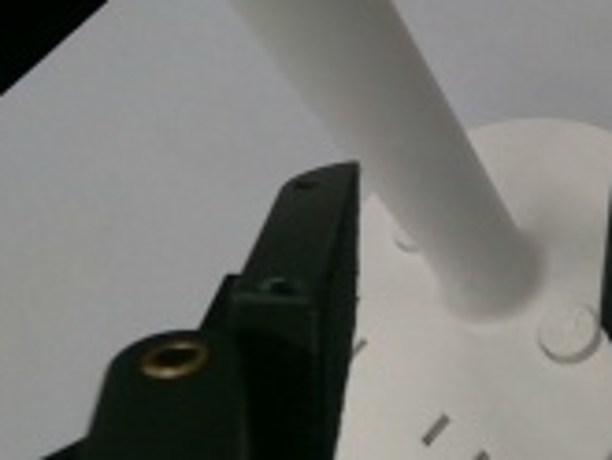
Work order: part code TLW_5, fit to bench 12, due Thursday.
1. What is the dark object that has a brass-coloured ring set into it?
A black gripper finger
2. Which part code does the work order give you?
TLW_5
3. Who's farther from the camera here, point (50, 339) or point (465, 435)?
point (50, 339)
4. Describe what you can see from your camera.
A smooth white post slants down to a rounded white base that has raised round bumps and some small dark slots. A black gripper finger with a brass-coloured ring reaches up from the lower left, and another dark part shows at the right edge. The background is a plain pale grey surface.
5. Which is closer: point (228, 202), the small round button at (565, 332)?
the small round button at (565, 332)
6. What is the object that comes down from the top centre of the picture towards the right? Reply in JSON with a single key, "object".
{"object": "white cylindrical post"}
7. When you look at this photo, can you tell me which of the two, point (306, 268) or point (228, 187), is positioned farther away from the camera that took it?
point (228, 187)
